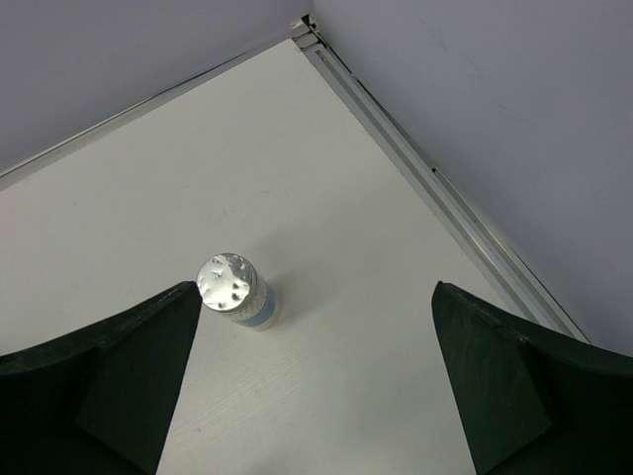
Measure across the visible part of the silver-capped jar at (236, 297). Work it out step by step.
True size ~ 5.6 cm
Opposite edges: (226, 317), (253, 266)
Apparent size = sqrt((253 - 226)**2 + (317 - 266)**2) = 58 px
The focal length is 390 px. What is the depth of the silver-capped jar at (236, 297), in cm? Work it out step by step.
Depth = focal length * true size / apparent size = 390 * 5.6 / 58 = 37.7 cm
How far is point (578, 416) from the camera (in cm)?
6.4
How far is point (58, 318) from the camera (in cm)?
52.6
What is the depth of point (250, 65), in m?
0.662
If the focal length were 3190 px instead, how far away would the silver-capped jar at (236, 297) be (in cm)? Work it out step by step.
Depth = focal length * true size / apparent size = 3190 * 5.6 / 58 = 308.0 cm
